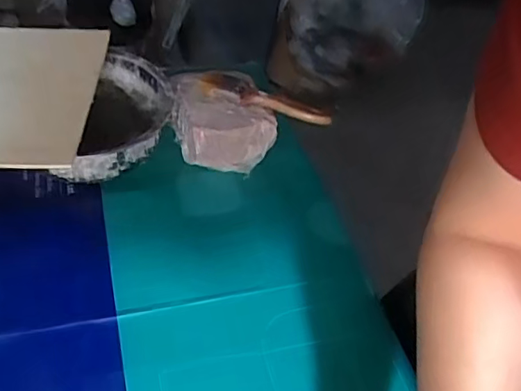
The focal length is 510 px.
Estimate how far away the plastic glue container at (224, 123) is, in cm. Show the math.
Opposite edges: (173, 123), (278, 123)
Actual size ≈ 14.2 cm
Apparent size = 278 − 173 = 105 px
Depth = focal length × actual size / apparent size = 510 × 14.2 / 105 = 69.0 cm
